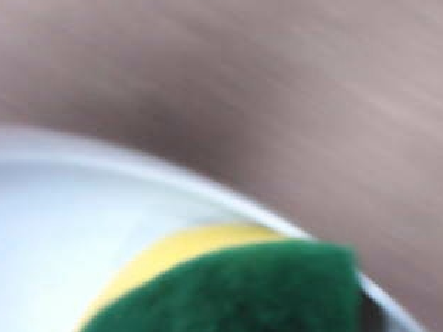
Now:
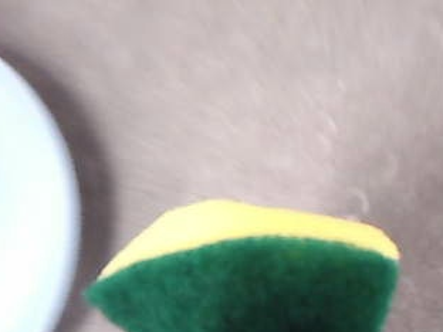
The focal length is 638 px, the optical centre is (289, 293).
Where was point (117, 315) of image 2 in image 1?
moved
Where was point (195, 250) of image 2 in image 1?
moved
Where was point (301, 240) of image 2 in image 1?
moved
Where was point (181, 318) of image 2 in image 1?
moved
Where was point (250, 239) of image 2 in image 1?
moved
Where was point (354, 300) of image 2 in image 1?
moved
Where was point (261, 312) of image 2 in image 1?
moved
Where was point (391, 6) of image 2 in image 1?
out of view
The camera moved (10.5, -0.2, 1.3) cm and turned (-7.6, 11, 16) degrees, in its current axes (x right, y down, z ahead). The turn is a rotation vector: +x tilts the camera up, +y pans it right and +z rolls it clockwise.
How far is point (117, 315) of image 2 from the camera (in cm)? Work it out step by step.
Match in image 1: it moved, so can't triangulate
Depth by eye ≈ 12.5 cm
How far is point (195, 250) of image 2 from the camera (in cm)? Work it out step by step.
Match in image 1: it moved, so can't triangulate
Depth by eye ≈ 11.4 cm
